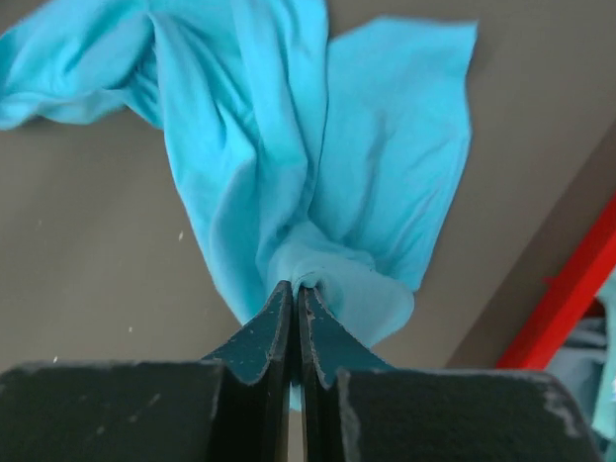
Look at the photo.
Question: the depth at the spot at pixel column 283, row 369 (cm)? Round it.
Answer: 7 centimeters

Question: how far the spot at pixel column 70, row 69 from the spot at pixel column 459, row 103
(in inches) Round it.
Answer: 15 inches

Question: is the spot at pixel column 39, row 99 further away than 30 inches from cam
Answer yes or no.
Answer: No

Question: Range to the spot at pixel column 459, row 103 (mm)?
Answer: 348 millimeters

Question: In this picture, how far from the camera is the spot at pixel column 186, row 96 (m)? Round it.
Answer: 0.37 meters

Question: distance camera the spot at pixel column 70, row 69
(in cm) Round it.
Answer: 40 centimeters

